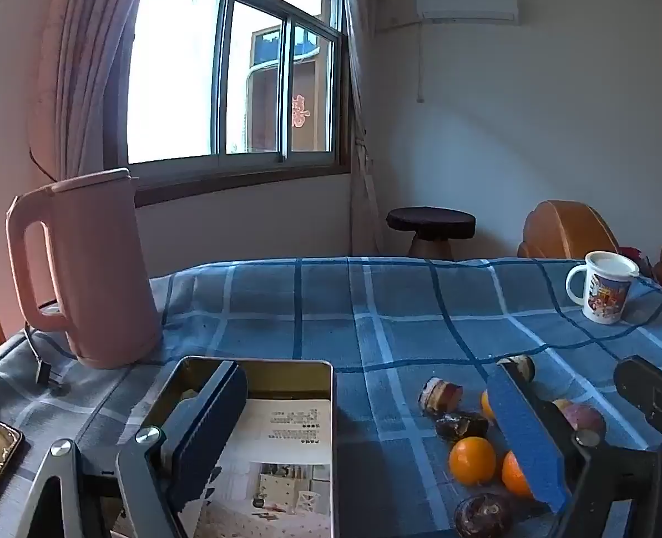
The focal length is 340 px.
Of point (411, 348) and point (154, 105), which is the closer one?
point (411, 348)

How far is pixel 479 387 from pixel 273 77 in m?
1.97

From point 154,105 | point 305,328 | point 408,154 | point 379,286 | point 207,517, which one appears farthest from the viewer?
point 408,154

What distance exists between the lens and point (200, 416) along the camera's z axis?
9.0 centimetres

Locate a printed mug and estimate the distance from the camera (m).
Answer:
(606, 292), 0.396 m

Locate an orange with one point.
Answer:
[471,460]

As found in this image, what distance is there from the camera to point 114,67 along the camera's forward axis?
833mm

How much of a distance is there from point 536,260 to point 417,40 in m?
2.52

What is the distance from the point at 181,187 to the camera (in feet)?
4.11

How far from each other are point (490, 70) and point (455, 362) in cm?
256.8

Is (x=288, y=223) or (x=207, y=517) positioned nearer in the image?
(x=207, y=517)

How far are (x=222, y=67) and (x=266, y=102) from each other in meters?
0.44

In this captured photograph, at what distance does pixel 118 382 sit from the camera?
319 millimetres

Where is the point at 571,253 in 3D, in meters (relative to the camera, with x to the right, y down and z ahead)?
(0.982, -0.068, 1.151)

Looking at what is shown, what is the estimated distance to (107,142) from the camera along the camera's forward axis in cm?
90.9

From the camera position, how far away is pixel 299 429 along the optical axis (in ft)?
0.90

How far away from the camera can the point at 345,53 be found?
2.18 metres

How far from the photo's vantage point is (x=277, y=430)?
0.28 meters

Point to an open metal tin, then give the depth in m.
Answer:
(273, 450), 0.252 m

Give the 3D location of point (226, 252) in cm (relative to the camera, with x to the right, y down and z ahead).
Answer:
(-49.2, -7.9, 154.6)

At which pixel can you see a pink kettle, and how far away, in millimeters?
(85, 273), 319 millimeters
